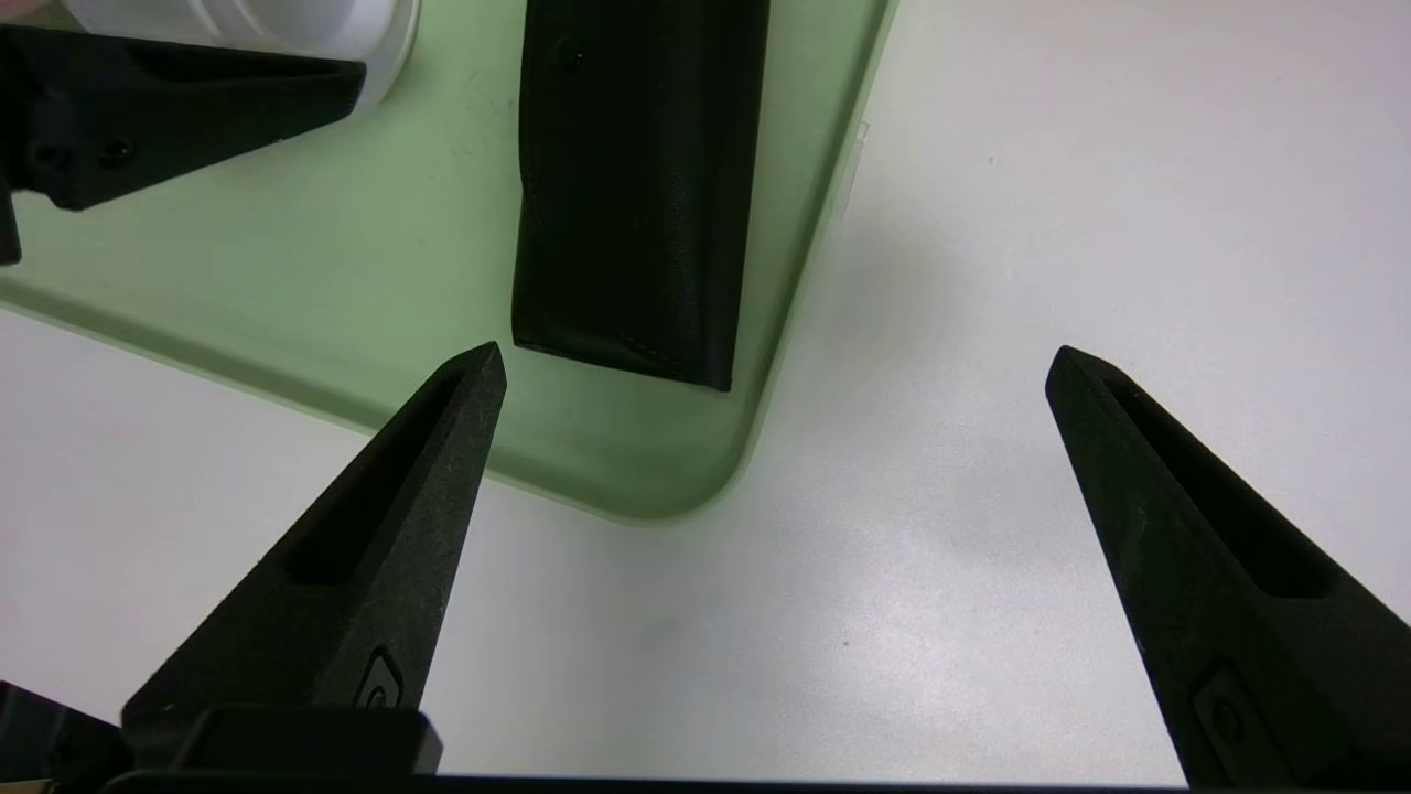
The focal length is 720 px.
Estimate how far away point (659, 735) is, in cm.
24.0
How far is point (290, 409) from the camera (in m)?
0.248
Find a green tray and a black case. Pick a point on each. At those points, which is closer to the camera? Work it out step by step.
Green tray: pixel (301, 271), depth ≈ 24.3 cm
Black case: pixel (644, 67), depth ≈ 18.6 cm
Depths: 18.6 < 24.3
Closer: black case
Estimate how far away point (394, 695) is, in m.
0.078
